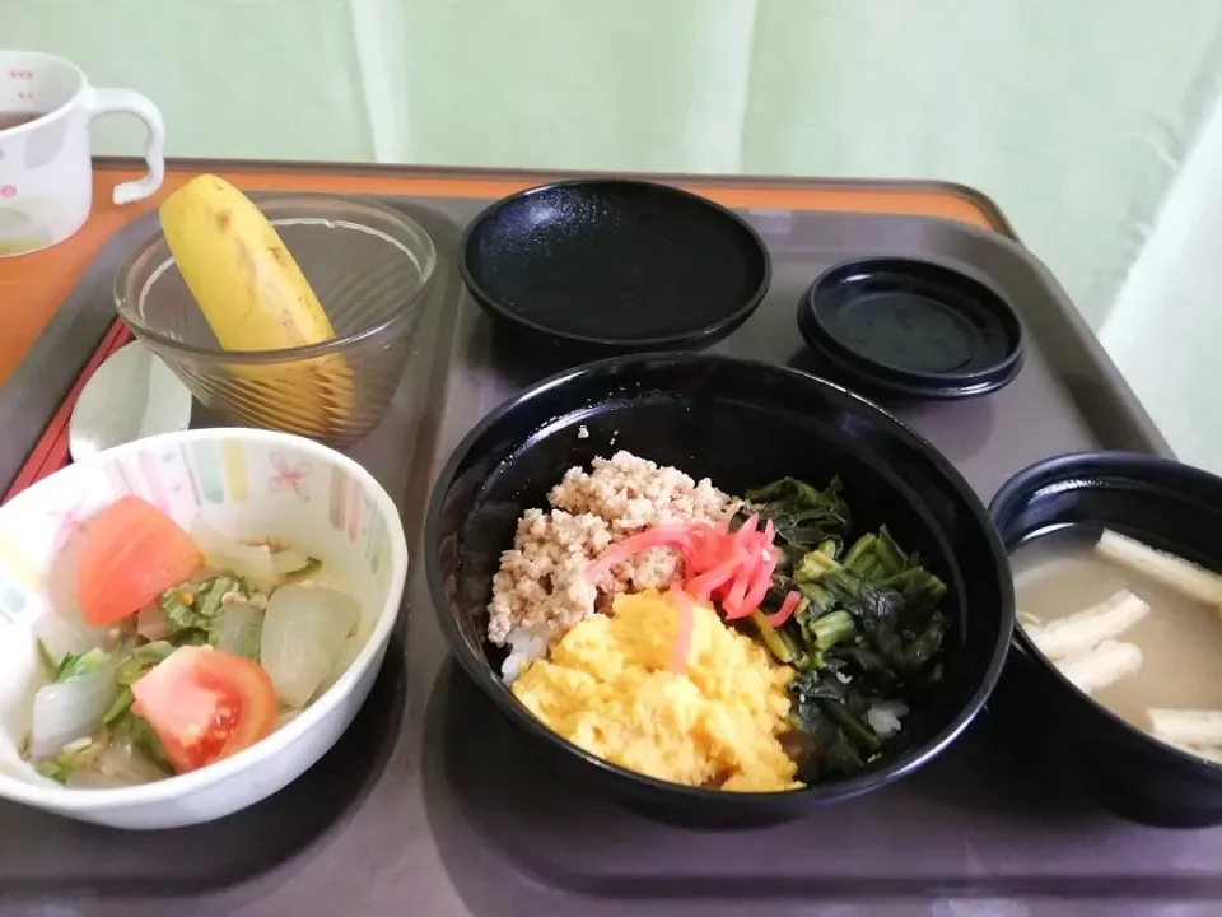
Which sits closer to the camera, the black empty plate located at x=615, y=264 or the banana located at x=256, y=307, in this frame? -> The banana is closer.
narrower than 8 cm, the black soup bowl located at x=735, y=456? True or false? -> false
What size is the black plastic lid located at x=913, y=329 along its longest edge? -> 8.7 cm, roughly.
